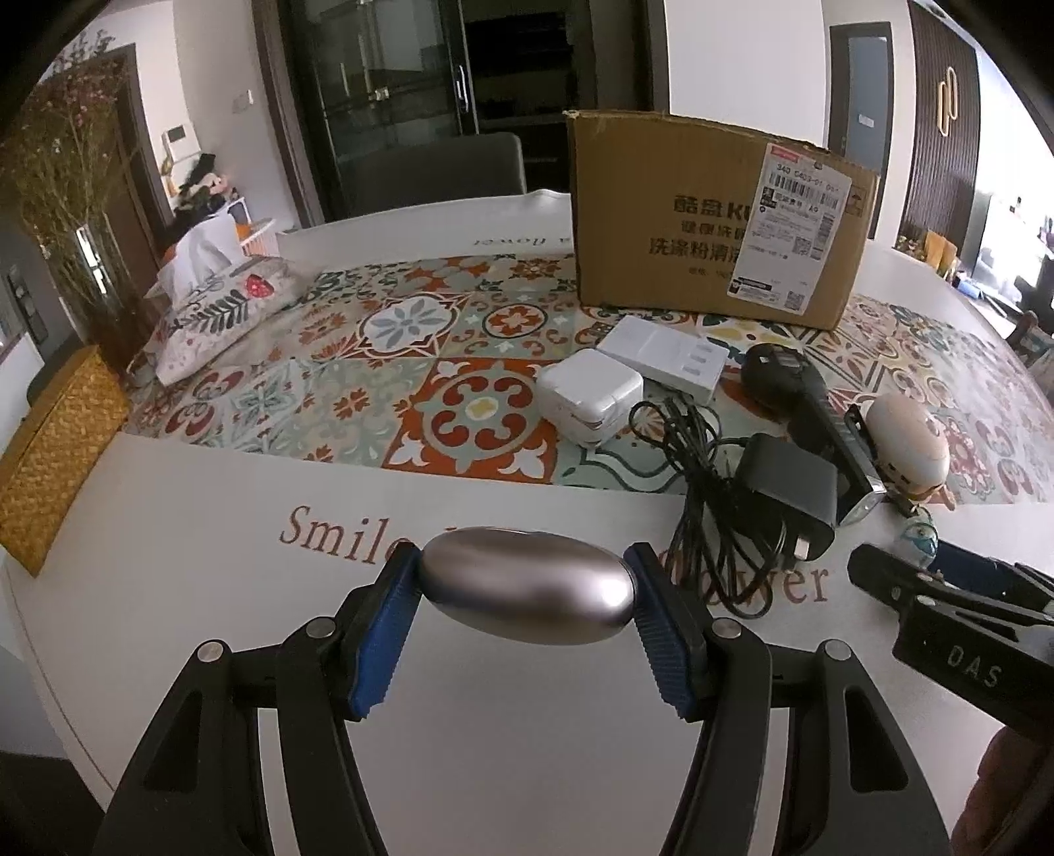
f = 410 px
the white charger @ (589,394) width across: 0.051 m.
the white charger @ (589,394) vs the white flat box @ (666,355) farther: The white flat box.
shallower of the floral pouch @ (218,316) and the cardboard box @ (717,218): The cardboard box.
